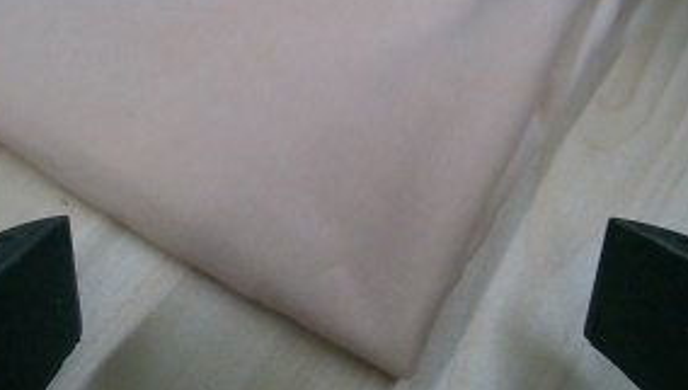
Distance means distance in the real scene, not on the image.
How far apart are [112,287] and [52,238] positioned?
0.035 m

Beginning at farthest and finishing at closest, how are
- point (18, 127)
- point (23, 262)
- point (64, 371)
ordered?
point (18, 127)
point (64, 371)
point (23, 262)

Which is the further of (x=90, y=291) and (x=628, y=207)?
(x=628, y=207)

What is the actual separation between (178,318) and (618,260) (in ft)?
0.256

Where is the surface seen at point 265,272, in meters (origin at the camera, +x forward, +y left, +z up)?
(0.109, 0.017, -0.016)

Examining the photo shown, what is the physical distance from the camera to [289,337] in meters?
0.103

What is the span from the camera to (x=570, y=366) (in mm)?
105

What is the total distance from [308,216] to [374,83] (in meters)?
0.042

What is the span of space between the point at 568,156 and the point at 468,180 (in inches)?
1.07

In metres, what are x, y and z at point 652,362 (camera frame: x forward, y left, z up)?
(0.079, -0.043, -0.024)

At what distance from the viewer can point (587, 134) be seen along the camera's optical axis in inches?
5.33

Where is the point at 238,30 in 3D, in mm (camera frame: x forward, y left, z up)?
(146, 30, 46)

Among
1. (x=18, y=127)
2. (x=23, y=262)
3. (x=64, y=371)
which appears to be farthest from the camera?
(x=18, y=127)

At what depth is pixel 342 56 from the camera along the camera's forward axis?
0.143 m

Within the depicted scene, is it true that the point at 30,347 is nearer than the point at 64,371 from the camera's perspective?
Yes

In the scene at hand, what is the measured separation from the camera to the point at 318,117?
0.132 meters

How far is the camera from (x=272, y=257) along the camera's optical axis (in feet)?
0.364

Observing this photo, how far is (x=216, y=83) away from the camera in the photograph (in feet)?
0.445

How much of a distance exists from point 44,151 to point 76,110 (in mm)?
14

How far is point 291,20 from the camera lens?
14.9 centimetres

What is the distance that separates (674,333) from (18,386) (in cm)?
8.8

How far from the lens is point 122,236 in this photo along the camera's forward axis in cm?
11.2

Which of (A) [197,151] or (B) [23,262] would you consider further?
(A) [197,151]
